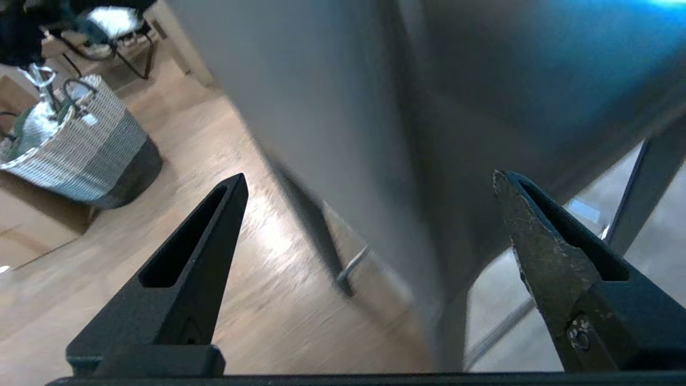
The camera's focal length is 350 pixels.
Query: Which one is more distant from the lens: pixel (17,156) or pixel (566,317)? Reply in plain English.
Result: Given pixel (17,156) and pixel (566,317), the farther one from the lens is pixel (17,156).
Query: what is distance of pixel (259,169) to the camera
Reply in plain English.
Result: Measured from the camera, pixel (259,169) is 49.2 in away.
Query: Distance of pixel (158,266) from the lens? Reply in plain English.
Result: From where the picture was taken, pixel (158,266) is about 3.2 in away.
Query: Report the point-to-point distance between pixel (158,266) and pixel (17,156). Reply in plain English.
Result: The actual distance between pixel (158,266) and pixel (17,156) is close to 60.3 in.
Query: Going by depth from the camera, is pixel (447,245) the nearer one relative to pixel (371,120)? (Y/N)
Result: N.
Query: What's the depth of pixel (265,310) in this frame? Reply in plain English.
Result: From where the picture was taken, pixel (265,310) is about 35.1 in away.
